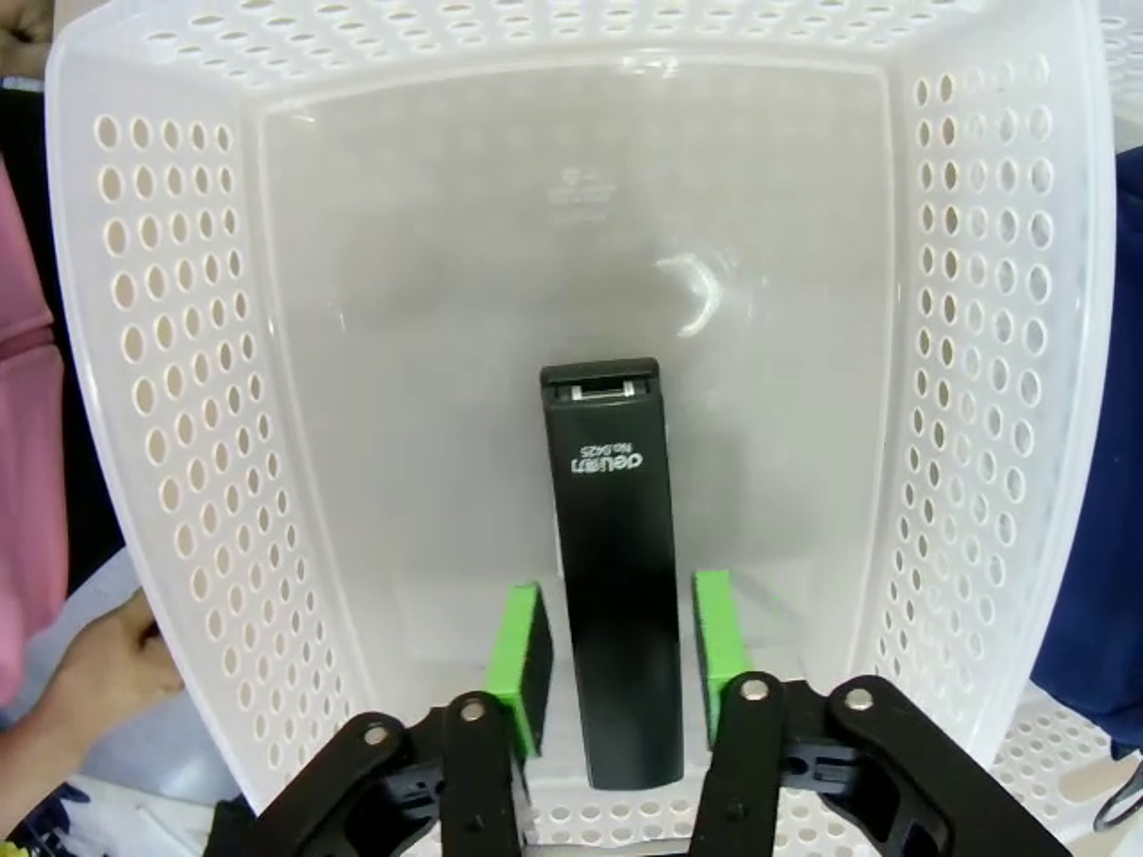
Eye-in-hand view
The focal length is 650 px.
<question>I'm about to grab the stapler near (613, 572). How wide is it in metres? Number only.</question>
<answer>0.028</answer>
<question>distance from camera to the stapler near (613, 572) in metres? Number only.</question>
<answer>0.155</answer>
